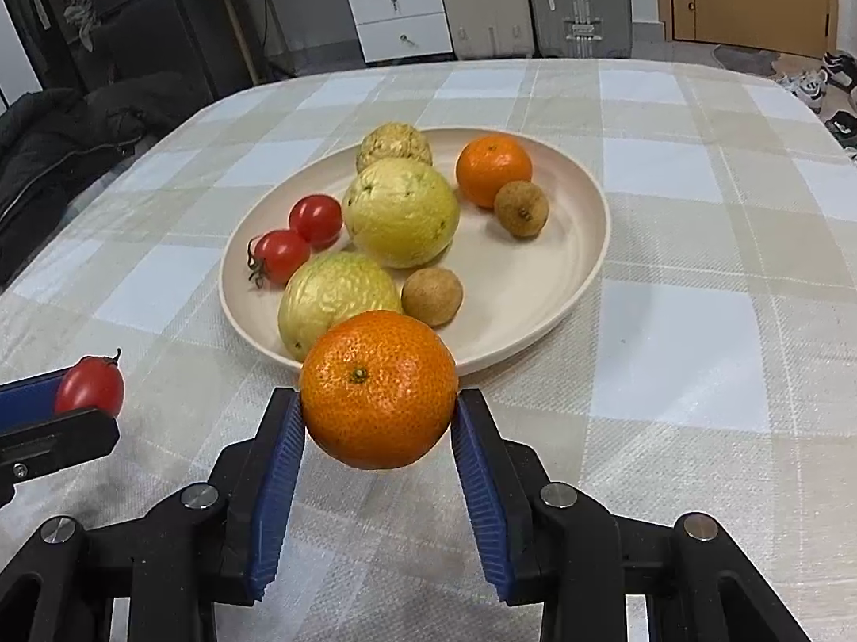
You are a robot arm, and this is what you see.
If a cursor that belongs on the orange at (377, 380) sat on the small brown fruit at (518, 204) instead, which way would it be off, right or left?
Right.
Always grabbing the rightmost remaining item in view, which of the small brown fruit at (518, 204) or the pale yellow fruit at (334, 286) gets picked second?
The pale yellow fruit.
